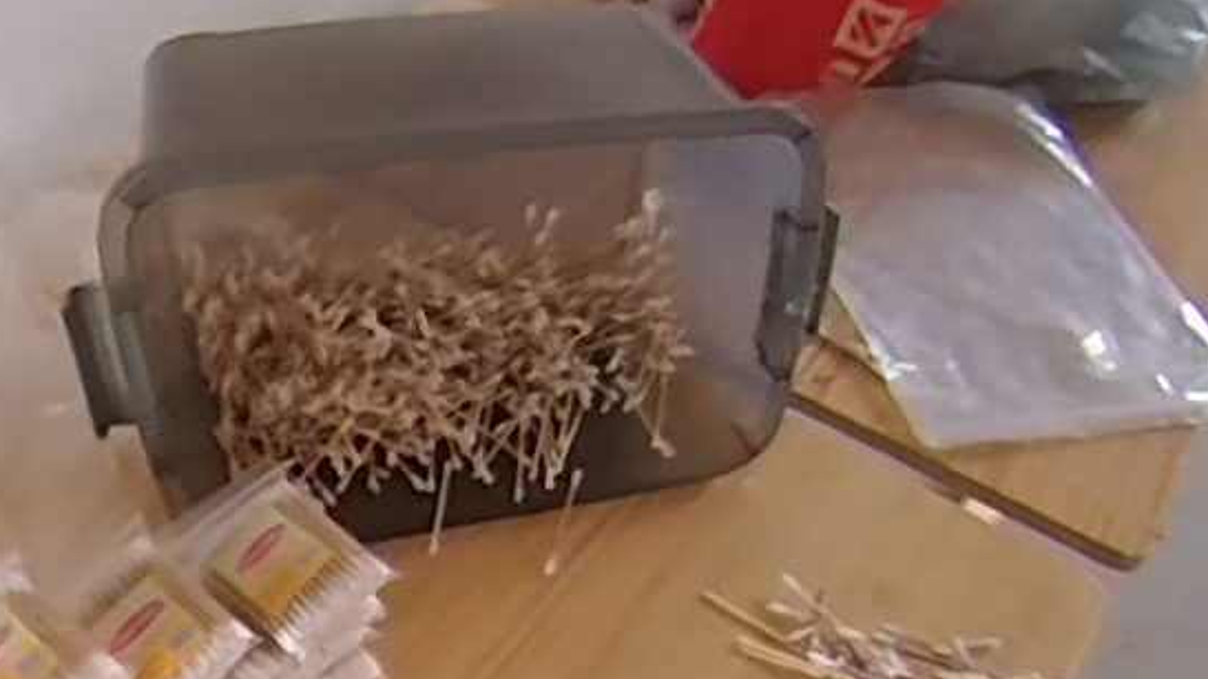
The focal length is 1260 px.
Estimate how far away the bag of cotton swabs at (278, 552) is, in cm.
59.3
